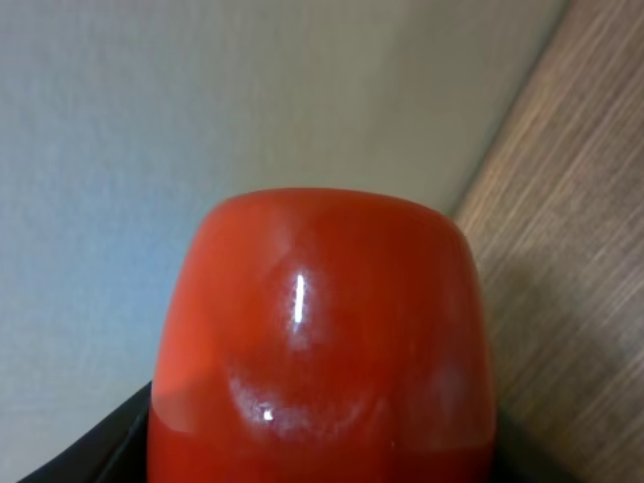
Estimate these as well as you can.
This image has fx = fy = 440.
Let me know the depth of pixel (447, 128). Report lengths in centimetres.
Roughly 19.5cm.
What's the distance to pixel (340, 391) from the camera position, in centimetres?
Roughly 6.1cm.
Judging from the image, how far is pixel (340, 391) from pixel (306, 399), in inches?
Roughly 0.2in.
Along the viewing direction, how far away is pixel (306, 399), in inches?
Roughly 2.4in.
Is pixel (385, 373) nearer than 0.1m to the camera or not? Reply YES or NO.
YES.
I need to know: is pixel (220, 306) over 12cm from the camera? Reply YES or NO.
NO.
